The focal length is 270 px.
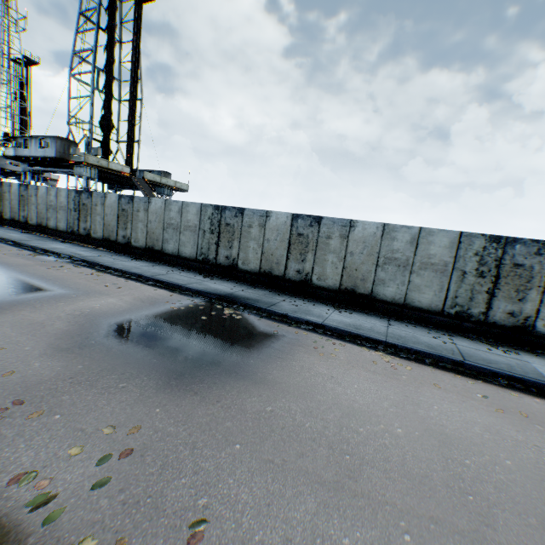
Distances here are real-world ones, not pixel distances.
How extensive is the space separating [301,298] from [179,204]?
812 cm

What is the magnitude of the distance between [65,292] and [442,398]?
10.4m

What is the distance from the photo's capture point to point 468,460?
3.82 m

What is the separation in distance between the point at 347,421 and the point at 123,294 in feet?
26.3

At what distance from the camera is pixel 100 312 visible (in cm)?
723

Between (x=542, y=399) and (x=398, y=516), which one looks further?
(x=542, y=399)

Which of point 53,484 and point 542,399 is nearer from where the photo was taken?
point 53,484

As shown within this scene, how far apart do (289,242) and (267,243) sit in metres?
1.02

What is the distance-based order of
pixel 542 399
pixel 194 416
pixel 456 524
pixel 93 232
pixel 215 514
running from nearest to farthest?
pixel 215 514, pixel 456 524, pixel 194 416, pixel 542 399, pixel 93 232

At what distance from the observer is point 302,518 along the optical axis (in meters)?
2.72

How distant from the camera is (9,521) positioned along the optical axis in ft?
7.70

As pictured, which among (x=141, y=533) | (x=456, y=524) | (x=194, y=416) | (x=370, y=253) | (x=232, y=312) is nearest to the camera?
(x=141, y=533)

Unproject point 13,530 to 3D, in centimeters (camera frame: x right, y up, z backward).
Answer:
(-218, -216, -229)

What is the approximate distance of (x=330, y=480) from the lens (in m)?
3.19

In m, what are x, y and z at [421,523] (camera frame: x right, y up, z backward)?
(1.56, -2.61, -2.84)

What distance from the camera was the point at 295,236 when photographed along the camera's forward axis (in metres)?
11.6

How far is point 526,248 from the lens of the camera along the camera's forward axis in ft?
27.9

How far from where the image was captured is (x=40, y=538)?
7.41 ft

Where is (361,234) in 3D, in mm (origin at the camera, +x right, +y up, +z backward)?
(3431, 1461, -10508)

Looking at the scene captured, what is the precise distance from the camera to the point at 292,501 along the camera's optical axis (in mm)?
2869

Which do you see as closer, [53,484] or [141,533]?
[141,533]

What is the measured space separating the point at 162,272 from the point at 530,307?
45.0ft

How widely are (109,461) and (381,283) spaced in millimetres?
9588
